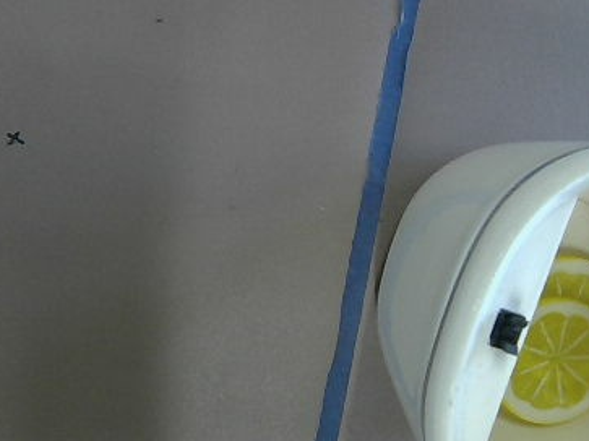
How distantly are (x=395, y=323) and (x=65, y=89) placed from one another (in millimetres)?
179

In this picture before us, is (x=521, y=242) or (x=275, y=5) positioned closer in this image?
(x=521, y=242)

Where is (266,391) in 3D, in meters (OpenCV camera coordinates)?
(-0.013, 0.081, 0.362)

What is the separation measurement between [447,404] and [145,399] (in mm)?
179

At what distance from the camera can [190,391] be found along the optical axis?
1.181 ft

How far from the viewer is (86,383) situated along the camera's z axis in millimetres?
356

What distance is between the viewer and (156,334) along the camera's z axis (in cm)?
35.5

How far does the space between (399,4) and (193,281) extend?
0.524 feet

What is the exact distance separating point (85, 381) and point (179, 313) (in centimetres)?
5.5

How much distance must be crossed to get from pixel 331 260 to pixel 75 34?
0.158 metres

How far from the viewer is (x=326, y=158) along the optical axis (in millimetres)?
348

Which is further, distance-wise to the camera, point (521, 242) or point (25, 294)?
point (25, 294)

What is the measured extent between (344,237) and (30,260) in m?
0.147

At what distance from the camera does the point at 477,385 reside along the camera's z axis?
0.229m

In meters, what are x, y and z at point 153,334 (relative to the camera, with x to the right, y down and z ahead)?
(-0.067, 0.054, 0.355)

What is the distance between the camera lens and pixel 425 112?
0.348 meters

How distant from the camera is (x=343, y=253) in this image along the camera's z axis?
1.166ft

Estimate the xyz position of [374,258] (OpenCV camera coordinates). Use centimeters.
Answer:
(3.7, 1.8, 35.7)

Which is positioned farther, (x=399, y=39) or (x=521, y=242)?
(x=399, y=39)

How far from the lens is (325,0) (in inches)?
13.28

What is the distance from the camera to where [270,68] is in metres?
0.340
